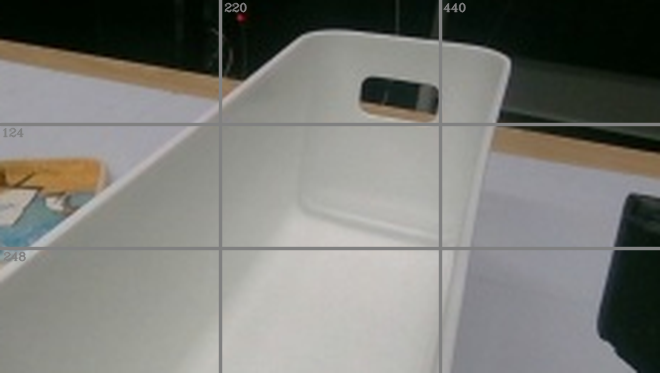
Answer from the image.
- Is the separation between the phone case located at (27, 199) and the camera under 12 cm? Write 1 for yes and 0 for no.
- 0
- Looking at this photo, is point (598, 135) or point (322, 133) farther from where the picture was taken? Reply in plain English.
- Of point (598, 135) and point (322, 133), the more distant from the viewpoint is point (598, 135).
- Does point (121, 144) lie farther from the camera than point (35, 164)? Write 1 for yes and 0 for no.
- 1
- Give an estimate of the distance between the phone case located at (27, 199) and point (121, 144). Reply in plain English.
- The vector from the phone case located at (27, 199) to point (121, 144) has a length of 10.4 cm.
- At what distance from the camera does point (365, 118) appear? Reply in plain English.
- In camera coordinates, point (365, 118) has a depth of 33.3 cm.
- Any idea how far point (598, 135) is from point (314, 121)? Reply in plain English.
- Measured point to point, point (598, 135) and point (314, 121) are 157.9 cm apart.
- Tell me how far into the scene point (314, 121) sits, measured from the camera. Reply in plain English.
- From the viewpoint of this photo, point (314, 121) is 33.4 cm away.
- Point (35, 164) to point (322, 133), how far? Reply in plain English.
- A straight line from point (35, 164) to point (322, 133) would be 16.8 cm long.
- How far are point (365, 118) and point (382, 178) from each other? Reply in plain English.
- The distance of point (365, 118) from point (382, 178) is about 3.4 cm.
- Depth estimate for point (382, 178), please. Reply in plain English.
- From the viewpoint of this photo, point (382, 178) is 34.1 cm away.
